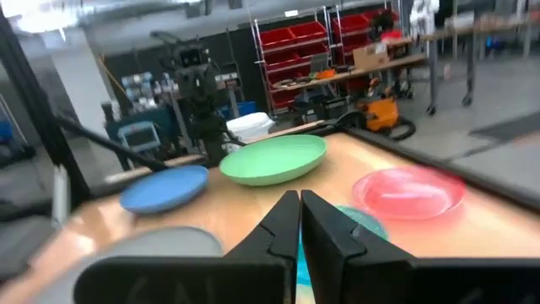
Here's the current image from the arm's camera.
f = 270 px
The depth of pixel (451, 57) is 4.304 meters.
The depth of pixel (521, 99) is 3.387 meters.
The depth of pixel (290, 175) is 0.541 meters.
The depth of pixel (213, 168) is 0.744 meters.
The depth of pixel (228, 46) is 4.105 meters.
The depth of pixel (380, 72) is 3.392 meters.
